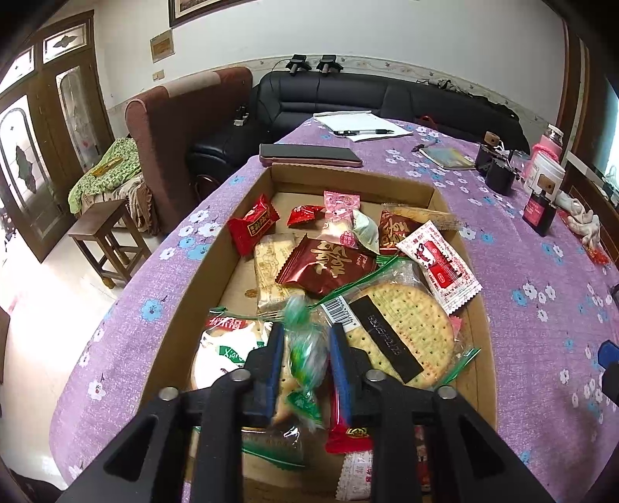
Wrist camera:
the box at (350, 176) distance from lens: 0.267 metres.
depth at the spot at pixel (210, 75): 1.057 metres.
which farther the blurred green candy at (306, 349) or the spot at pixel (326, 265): The spot at pixel (326, 265).
